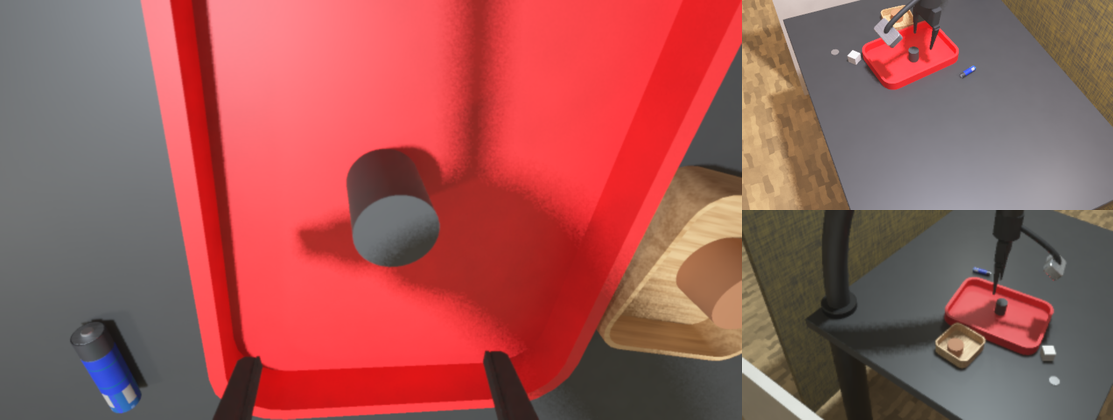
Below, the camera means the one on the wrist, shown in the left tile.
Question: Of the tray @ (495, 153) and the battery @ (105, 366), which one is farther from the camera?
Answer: the battery

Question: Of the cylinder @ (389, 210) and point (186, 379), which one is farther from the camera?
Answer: point (186, 379)

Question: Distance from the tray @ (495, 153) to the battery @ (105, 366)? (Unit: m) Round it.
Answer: 0.20 metres

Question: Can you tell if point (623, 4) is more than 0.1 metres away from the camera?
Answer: yes

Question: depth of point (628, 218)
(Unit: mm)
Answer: 173 millimetres

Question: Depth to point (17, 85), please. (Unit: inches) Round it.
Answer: 6 inches

